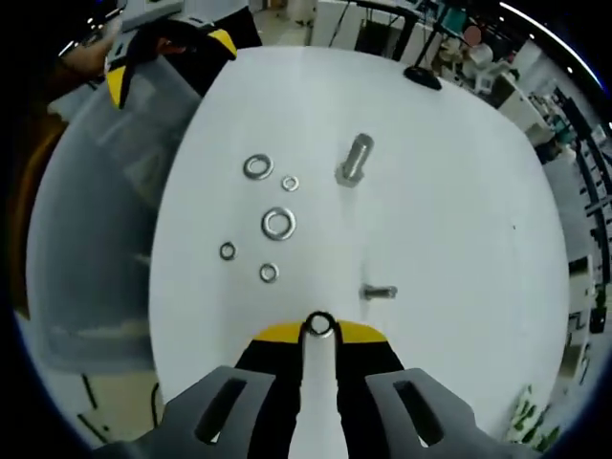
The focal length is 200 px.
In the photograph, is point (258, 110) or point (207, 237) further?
point (258, 110)

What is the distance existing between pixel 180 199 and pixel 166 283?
0.100 metres

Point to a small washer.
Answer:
[319, 325]

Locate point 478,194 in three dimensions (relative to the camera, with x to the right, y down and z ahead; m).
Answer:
(0.279, -0.066, 0.254)

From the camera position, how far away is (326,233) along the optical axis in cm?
20.9

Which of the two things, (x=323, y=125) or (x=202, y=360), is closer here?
(x=202, y=360)

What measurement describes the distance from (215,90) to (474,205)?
483 millimetres

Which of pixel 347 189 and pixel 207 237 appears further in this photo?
pixel 347 189

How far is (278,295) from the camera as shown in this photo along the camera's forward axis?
0.187 m

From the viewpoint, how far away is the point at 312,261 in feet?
0.654

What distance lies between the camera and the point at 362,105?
278mm

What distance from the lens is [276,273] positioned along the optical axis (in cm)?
19.2

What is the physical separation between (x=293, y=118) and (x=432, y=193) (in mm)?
221

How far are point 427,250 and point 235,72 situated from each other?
457mm

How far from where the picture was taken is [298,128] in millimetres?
248

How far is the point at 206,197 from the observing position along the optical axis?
0.208m

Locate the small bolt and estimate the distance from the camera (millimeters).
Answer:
[381, 293], 158 millimeters

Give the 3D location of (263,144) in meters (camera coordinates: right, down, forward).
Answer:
(-0.063, -0.112, 0.235)

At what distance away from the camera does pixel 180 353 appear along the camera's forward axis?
15.6cm
